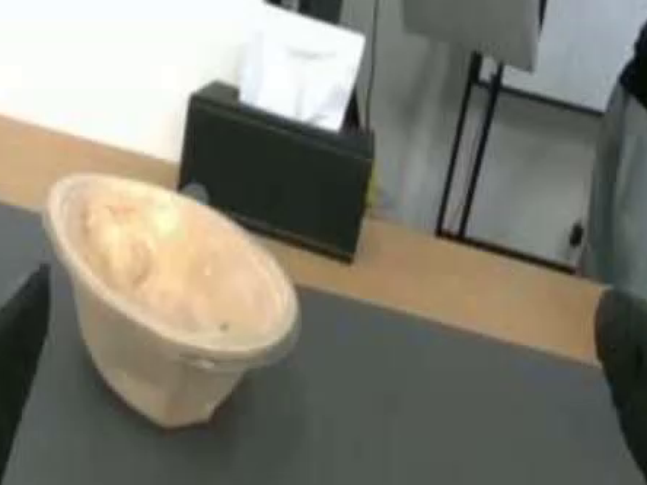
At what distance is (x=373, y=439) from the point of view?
0.484m

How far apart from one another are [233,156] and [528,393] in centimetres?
34.5

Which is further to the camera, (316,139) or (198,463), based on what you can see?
(316,139)

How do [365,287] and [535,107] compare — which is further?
[535,107]

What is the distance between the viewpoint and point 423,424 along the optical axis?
51.7 cm

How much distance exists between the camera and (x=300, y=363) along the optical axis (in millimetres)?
542

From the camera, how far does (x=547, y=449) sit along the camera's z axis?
0.534 m

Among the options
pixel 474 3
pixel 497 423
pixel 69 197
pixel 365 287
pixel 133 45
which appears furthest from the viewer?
pixel 474 3

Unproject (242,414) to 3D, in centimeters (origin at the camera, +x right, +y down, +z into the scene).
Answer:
(-5.3, 8.5, 45.9)

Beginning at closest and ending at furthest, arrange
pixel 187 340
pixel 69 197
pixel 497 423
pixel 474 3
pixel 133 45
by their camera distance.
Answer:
pixel 187 340
pixel 69 197
pixel 497 423
pixel 133 45
pixel 474 3

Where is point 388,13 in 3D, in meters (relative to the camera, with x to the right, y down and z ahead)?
(0.291, -0.786, 3.377)

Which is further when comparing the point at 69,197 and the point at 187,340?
the point at 69,197

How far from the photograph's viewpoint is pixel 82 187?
49.3cm

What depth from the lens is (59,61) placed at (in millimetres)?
894

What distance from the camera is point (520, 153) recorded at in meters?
3.514

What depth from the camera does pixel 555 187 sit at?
3.522m

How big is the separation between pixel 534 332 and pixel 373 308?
17.9cm

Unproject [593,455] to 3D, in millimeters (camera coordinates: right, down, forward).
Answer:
(201, 120, 540)

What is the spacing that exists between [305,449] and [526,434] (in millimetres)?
190

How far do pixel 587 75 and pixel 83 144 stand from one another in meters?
2.626

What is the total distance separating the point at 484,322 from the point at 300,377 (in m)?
0.269

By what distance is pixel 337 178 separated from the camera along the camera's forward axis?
752 mm

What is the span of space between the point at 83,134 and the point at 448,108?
2.763 m
